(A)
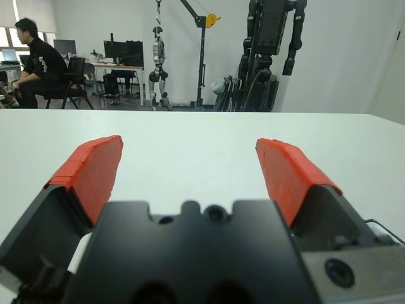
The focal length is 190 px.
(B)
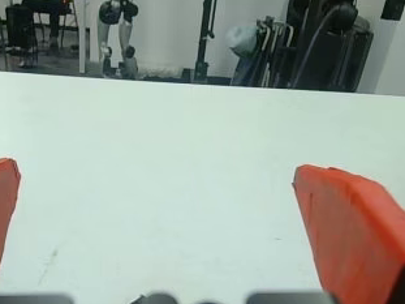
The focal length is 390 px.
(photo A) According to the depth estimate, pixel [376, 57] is 2.2 metres from the camera.
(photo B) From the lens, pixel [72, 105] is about 0.5 metres away.
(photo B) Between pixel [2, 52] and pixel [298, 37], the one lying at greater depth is pixel [2, 52].
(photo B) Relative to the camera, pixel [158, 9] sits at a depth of 3.0 metres.
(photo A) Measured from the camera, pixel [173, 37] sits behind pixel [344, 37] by 0.6 metres.
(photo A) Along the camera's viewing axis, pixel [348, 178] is 0.3 metres out.
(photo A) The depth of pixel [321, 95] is 2.4 metres.
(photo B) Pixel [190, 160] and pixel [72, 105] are 0.2 metres apart.
